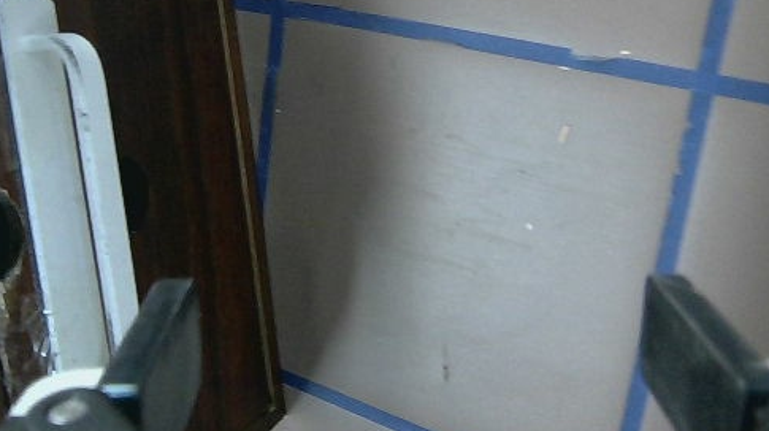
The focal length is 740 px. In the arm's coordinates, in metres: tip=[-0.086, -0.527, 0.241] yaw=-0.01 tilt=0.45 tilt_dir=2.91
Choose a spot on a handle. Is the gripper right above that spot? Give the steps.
Handle: at (64, 146)
Going straight down, the gripper lands at: (604, 139)
Offset right in the image: about -0.193 m
Offset up in the image: about 0.010 m
Image right, in the arm's axes = (cos(yaw), sin(yaw)) = (cos(-0.01), sin(-0.01)) = (1.000, -0.010)
Image up, in the arm's axes = (-sin(yaw), cos(yaw)) = (0.010, 1.000)
Move = offset right * image right + offset up * image up = -0.193 * (1.000, -0.010) + 0.010 * (0.010, 1.000) = (-0.193, 0.012) m
Target = tip + move = (-0.086, -0.527) + (-0.193, 0.012) = (-0.279, -0.515) m
Length of the move = sqrt((-0.193)^2 + 0.012^2) = 0.193 m
Lined up (within 0.02 m)? 0.193 >= 0.02, so no
